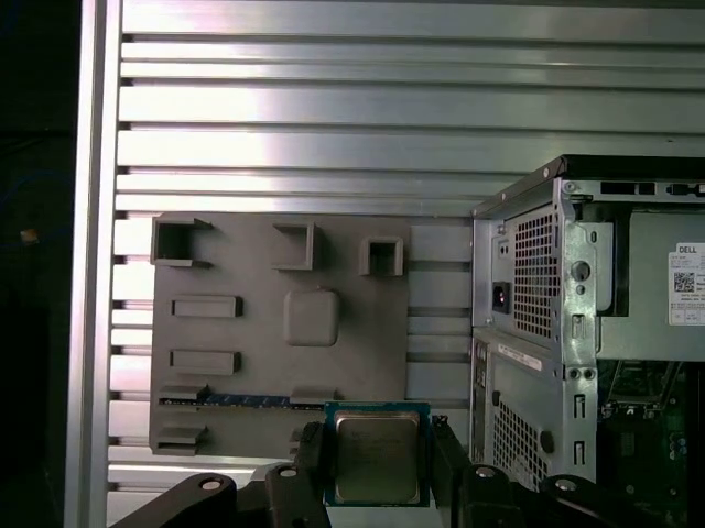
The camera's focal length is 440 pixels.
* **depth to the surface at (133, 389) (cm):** 38.0
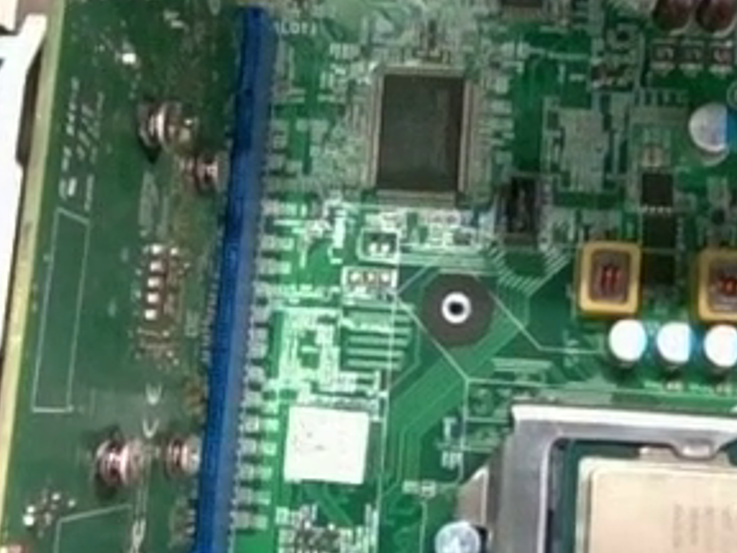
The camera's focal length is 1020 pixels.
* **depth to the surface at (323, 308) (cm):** 16.8
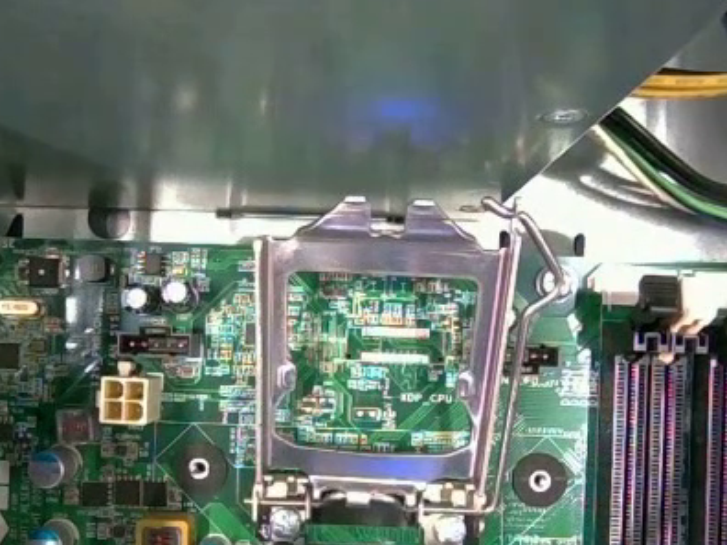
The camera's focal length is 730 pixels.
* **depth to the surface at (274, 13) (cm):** 7.0
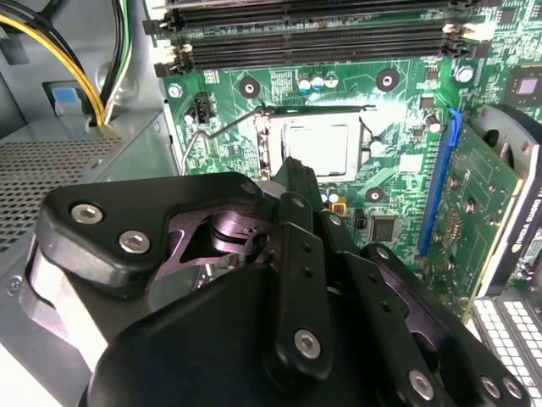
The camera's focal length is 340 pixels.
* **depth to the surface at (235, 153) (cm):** 21.3
